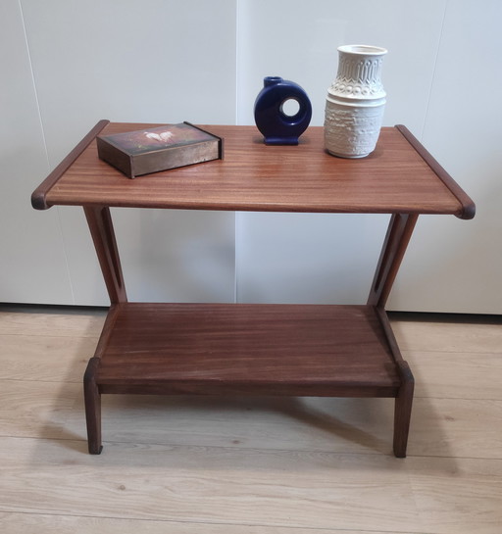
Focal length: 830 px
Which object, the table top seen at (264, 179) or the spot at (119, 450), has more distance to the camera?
Comparing how far the table top seen at (264, 179) and the spot at (119, 450) are from the camera, the farther is the spot at (119, 450).
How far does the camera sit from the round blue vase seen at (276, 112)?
Relative to the camera, the round blue vase seen at (276, 112) sits at a depth of 1.6 m.
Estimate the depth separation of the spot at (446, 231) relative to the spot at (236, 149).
Relative to the spot at (236, 149), the spot at (446, 231) is further back by 0.4 m.
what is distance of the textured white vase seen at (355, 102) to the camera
In camera coordinates, the textured white vase seen at (355, 102) has a depth of 1.5 m.
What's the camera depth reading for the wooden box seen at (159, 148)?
The range from the camera to the wooden box seen at (159, 148) is 1.5 m.
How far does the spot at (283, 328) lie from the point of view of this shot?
The camera's distance to the spot at (283, 328) comes out to 1.8 m.
